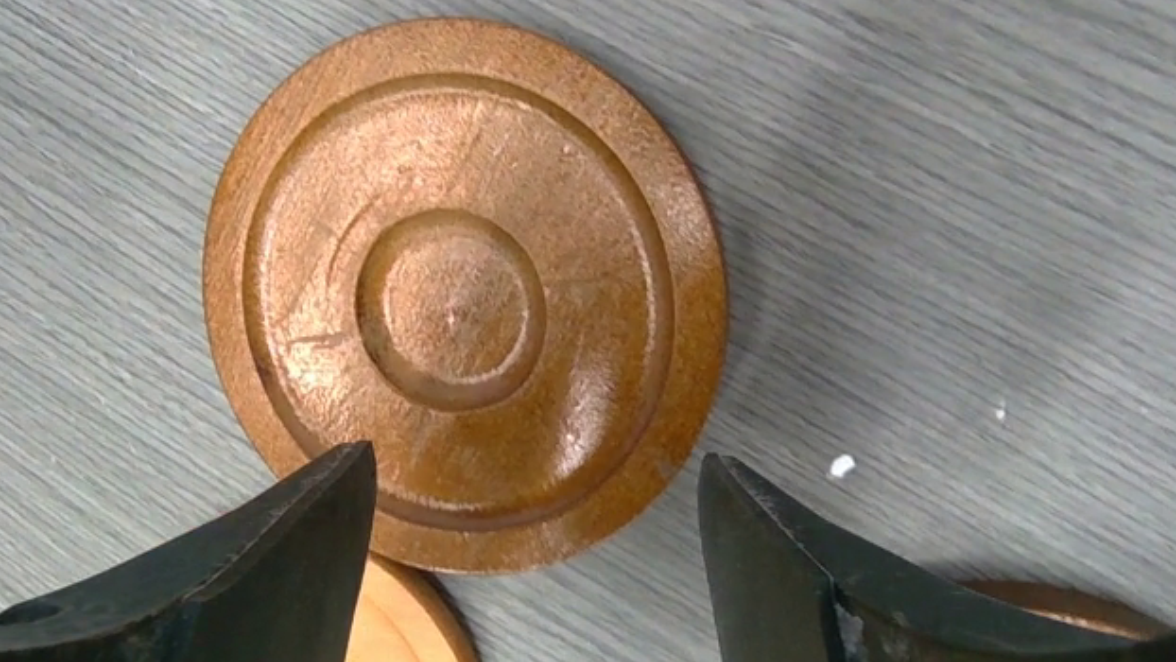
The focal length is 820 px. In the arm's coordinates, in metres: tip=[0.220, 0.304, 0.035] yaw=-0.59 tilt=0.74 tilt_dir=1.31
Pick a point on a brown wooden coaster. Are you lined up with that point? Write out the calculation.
Brown wooden coaster: at (466, 269)
Spot straight below the gripper: (548, 452)
Error right in the picture ~ -0.017 m
Error up in the picture ~ 0.036 m
Picture right, in the arm's axes = (cos(yaw), sin(yaw)) = (cos(-0.59), sin(-0.59)) = (0.831, -0.556)
Picture up, in the arm's axes = (-sin(yaw), cos(yaw)) = (0.556, 0.831)
Move = error right * picture right + error up * picture up = -0.017 * (0.831, -0.556) + 0.036 * (0.556, 0.831) = (0.006, 0.039) m
Target = tip + move = (0.220, 0.304) + (0.006, 0.039) = (0.226, 0.343) m
Length of the move = sqrt(0.006**2 + 0.039**2) = 0.039 m
Lined up (within 0.02 m)? 0.039 >= 0.02, so no
